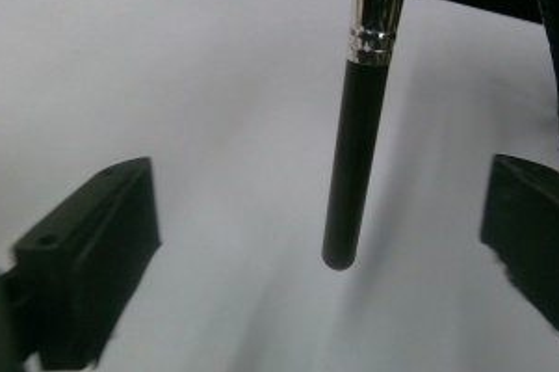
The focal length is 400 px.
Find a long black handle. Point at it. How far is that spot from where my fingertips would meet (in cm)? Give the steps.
Where the fingertips would meet: at (315, 177), depth ≈ 11.4 cm
Long black handle: at (366, 77), depth ≈ 10.6 cm
Forward = object depth − fingertip depth = 10.6 − 11.4 = -0.8 cm
Right of the fingertips ≈ 1.3 cm
Down from the fingertips ≈ -2.7 cm
Distance = √(forward² + right² + down²) = √((-0.8)² + 1.3² + (-2.7)²) = 3.1 cm
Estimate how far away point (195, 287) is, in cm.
17.6
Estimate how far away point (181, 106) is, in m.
0.266
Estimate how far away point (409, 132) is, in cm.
26.8
